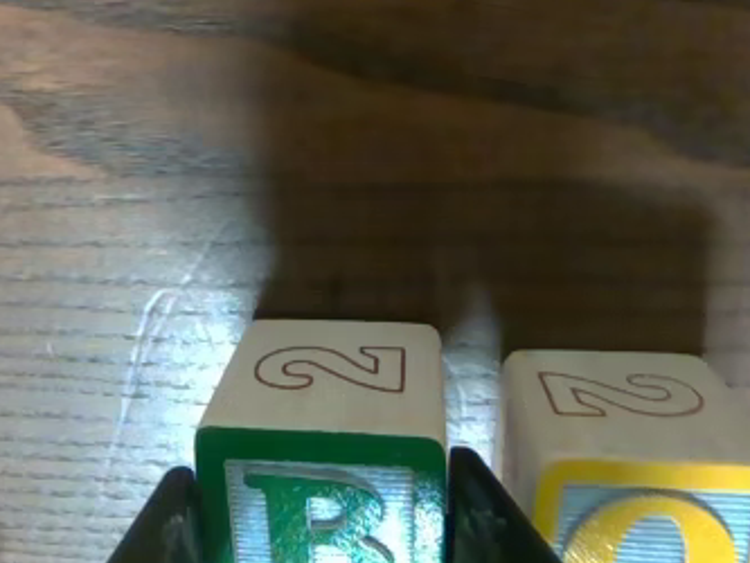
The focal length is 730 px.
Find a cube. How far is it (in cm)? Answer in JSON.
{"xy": [323, 422], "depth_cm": 8.6}
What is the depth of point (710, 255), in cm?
10.5
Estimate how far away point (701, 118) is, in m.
0.099
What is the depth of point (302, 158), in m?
0.108
